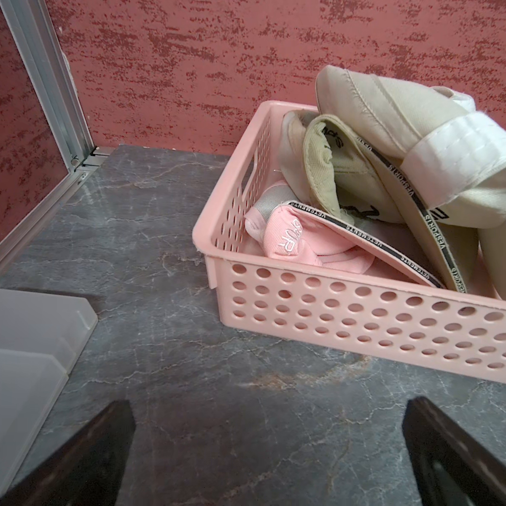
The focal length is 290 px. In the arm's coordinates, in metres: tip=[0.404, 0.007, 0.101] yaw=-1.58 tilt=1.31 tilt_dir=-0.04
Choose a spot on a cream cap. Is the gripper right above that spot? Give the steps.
Cream cap: at (414, 131)
Spot straight below the gripper: (254, 481)
Offset right in the image ≈ 0.073 m
Offset up in the image ≈ 0.113 m
Image right, in the arm's axes = (cos(yaw), sin(yaw)) = (cos(-1.58), sin(-1.58)) = (-0.009, -1.000)
Image up, in the arm's axes = (-sin(yaw), cos(yaw)) = (1.000, -0.009)
Move = offset right * image right + offset up * image up = 0.073 * (-0.009, -1.000) + 0.113 * (1.000, -0.009) = (0.112, -0.074) m
Goal = tip + move = (0.404, 0.007) + (0.112, -0.074) = (0.516, -0.067) m
Distance to move = sqrt(0.112^2 + (-0.074)^2) = 0.134 m
Lined up (within 0.02 m)? 0.134 >= 0.02, so no
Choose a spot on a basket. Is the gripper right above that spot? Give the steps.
Basket: at (436, 333)
Spot straight below the gripper: (254, 481)
Offset right in the image ≈ 0.111 m
Offset up in the image ≈ 0.064 m
Image right, in the arm's axes = (cos(yaw), sin(yaw)) = (cos(-1.58), sin(-1.58)) = (-0.009, -1.000)
Image up, in the arm's axes = (-sin(yaw), cos(yaw)) = (1.000, -0.009)
Move = offset right * image right + offset up * image up = 0.111 * (-0.009, -1.000) + 0.064 * (1.000, -0.009) = (0.063, -0.112) m
Goal = tip + move = (0.404, 0.007) + (0.063, -0.112) = (0.467, -0.105) m
Distance to move = sqrt(0.063^2 + (-0.112)^2) = 0.129 m
Lined up (within 0.02 m)? 0.129 >= 0.02, so no
